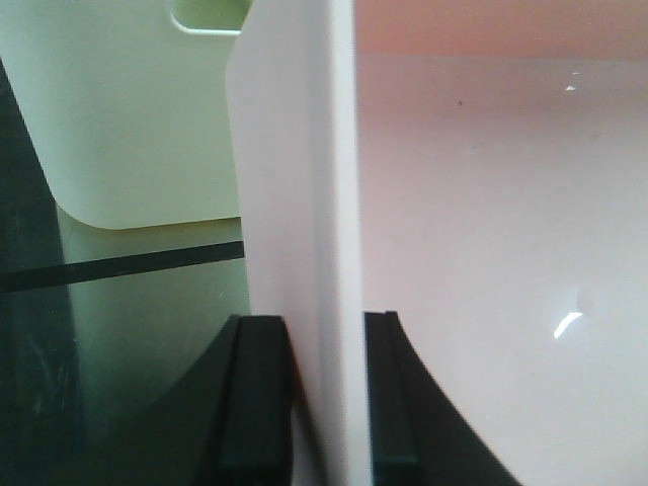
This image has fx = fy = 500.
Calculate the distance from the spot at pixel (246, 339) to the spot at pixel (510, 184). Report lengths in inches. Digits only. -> 6.2
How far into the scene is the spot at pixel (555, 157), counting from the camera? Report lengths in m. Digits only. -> 0.224
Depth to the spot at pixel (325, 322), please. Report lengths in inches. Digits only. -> 3.2
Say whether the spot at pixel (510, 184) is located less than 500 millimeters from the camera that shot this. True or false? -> True.
